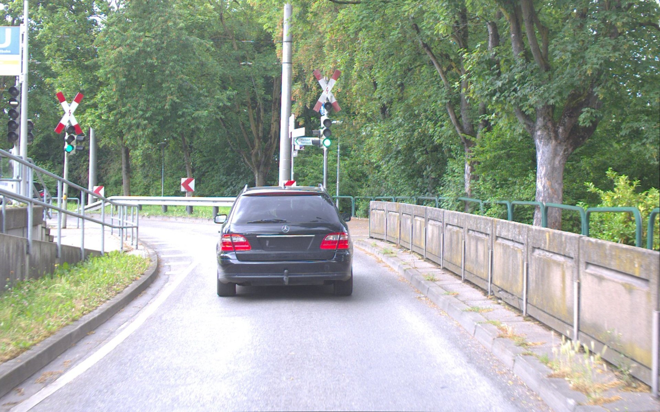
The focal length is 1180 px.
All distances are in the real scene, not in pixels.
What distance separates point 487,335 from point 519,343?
3.19 feet

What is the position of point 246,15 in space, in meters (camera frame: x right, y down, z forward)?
(-4.21, -9.58, 60.91)

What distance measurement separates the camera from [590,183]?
83.1 feet

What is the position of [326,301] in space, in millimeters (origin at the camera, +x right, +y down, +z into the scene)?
(-24, 1251, 14867)

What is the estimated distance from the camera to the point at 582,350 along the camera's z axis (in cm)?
945

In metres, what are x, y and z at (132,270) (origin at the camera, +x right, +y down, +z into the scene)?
(-2.90, 1.01, 17.44)

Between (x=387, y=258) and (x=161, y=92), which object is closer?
(x=387, y=258)

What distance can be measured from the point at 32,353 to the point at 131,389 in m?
1.32

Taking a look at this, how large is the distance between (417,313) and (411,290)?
286 cm

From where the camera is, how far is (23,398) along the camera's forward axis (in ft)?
26.7

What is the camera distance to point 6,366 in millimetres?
8742

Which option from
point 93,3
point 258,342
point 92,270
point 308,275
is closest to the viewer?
point 258,342

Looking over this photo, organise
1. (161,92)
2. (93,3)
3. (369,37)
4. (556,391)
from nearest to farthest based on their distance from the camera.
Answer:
(556,391) → (369,37) → (161,92) → (93,3)

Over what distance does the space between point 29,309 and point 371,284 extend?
6753 millimetres

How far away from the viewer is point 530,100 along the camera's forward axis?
76.9 feet

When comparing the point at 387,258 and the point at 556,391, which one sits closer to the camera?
the point at 556,391

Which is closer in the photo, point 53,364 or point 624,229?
point 53,364

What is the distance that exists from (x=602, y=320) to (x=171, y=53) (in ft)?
131

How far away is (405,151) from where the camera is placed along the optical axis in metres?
37.8

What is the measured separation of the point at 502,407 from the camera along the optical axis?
7.97m

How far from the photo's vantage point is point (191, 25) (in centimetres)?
4701

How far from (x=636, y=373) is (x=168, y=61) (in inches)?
1600

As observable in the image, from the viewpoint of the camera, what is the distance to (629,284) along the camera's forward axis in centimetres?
824
